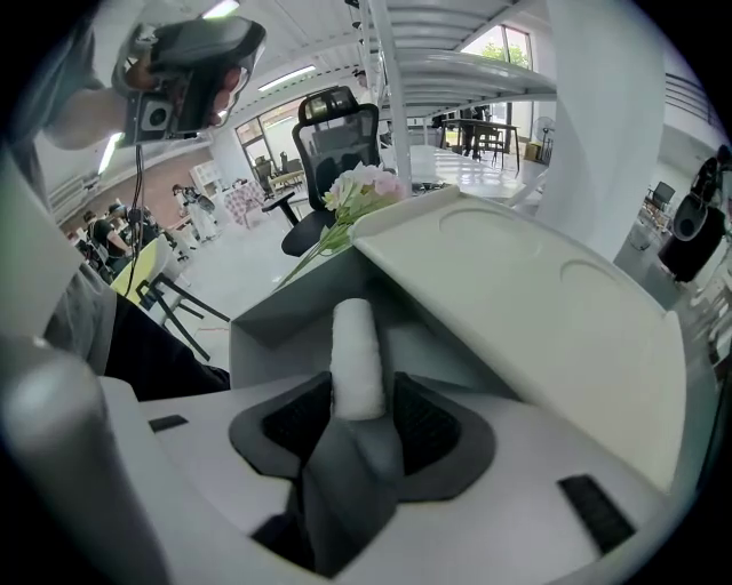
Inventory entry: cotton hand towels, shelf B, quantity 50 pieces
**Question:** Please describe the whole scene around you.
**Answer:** My gripper is holding a soft-looking white roll above a grey container, with a pale tray-like surface to the right and pink and white flowers behind. At the upper left, someone's hand holds a dark handheld device. Beyond that is a bright room with a black office chair, white metal shelving, tables and a few people.

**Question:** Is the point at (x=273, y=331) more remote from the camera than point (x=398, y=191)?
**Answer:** no

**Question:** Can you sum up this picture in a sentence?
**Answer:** A gripper with dark fingers holds a white, roll-shaped object over a grey container in a bright, busy indoor workspace.

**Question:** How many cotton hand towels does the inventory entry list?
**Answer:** 50 pieces

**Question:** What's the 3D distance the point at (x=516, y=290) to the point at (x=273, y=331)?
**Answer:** The distance is about 18.1 cm.

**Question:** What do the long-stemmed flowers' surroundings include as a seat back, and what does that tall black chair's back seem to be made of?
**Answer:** Black mesh

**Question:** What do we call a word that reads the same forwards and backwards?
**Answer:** It is called a palindrome.

